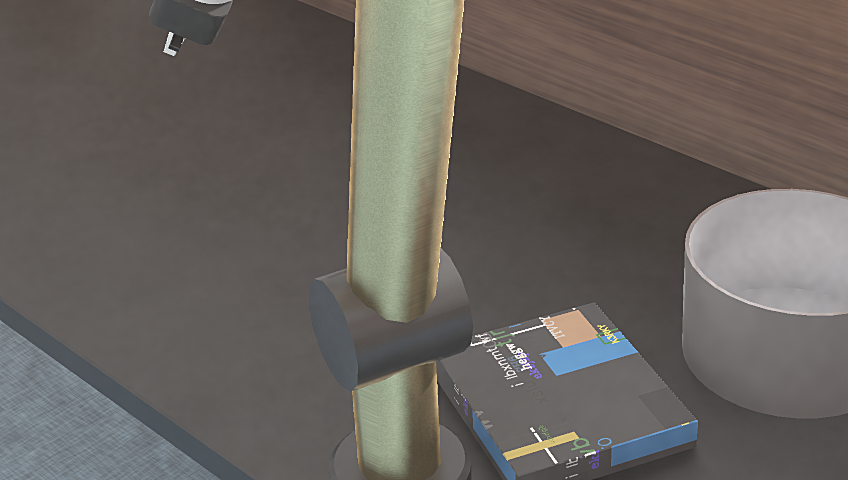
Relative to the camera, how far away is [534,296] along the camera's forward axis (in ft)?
4.089

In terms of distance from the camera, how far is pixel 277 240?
133.4cm

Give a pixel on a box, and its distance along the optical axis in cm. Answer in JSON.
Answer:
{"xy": [564, 399], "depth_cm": 109.3}

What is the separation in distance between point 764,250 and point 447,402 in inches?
11.53

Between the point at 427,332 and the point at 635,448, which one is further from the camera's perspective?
the point at 635,448

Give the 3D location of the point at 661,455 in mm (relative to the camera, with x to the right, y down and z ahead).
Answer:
(169, 153, 1072)

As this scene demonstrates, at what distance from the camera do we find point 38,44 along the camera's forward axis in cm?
169.3

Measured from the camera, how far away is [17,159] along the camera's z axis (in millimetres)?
1476

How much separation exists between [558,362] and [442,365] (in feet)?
0.286

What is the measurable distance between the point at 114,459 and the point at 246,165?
31.54 inches

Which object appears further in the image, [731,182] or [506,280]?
[731,182]

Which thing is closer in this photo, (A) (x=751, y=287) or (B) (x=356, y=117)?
(B) (x=356, y=117)

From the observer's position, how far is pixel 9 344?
2.340 meters

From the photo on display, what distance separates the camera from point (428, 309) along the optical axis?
0.937m

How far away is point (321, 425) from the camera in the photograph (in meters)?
1.120

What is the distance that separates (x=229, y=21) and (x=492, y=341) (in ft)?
2.333

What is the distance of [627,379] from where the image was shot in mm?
1110

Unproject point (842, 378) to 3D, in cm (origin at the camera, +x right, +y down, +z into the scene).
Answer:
(30.1, 10.0, 108.4)
